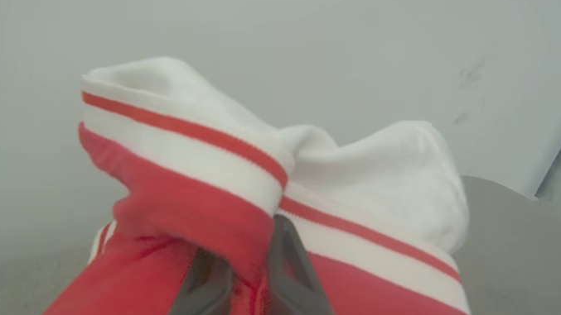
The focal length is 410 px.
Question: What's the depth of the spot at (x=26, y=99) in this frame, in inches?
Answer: 16.8 in

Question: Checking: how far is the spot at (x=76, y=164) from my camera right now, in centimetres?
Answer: 48.0 cm

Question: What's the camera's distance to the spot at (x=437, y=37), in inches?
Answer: 26.0 in

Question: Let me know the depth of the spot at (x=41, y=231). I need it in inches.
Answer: 19.5 in

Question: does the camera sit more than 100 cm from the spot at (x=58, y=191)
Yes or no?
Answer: no

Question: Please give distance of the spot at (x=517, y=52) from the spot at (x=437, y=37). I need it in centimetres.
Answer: 21.6 cm

